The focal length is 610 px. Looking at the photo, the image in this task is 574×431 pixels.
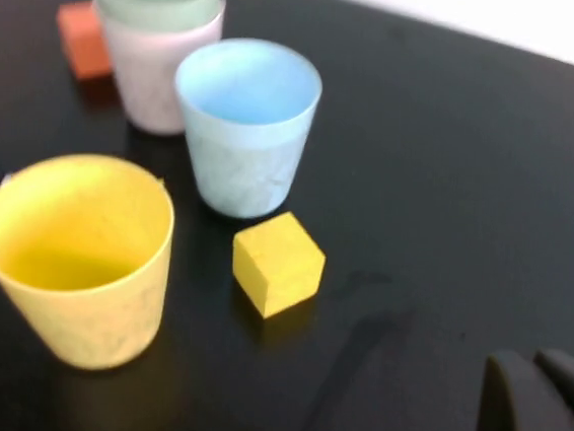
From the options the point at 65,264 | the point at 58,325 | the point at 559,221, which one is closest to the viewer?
the point at 58,325

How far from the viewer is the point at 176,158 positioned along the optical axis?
0.415 metres

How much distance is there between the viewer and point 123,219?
0.311m

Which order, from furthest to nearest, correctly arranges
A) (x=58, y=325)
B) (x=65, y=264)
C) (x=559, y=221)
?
(x=559, y=221) > (x=65, y=264) > (x=58, y=325)

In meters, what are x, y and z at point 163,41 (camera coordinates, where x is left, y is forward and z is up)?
(0.073, 0.364, 0.103)

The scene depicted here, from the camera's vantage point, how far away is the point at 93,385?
0.303 metres

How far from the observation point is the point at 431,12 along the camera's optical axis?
577 mm

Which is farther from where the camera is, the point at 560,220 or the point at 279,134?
the point at 560,220

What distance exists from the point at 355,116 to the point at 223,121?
0.176 m

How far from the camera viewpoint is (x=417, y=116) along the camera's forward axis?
1.550 ft

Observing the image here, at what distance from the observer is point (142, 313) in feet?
0.918

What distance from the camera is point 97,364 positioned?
30.2cm

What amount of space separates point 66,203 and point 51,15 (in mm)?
277

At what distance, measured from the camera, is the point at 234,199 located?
36.8 centimetres

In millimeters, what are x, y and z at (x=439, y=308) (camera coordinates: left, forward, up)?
(-88, 356, -54)

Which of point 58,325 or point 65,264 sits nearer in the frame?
point 58,325

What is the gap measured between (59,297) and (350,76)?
0.328m

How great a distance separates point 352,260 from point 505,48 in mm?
292

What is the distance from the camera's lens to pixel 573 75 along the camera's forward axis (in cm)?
53.5

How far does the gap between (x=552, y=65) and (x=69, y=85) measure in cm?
40.1

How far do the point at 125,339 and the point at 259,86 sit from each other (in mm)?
174

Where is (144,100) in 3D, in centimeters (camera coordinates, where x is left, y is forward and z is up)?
(9.4, 40.5, 7.6)

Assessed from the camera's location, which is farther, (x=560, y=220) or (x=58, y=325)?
(x=560, y=220)
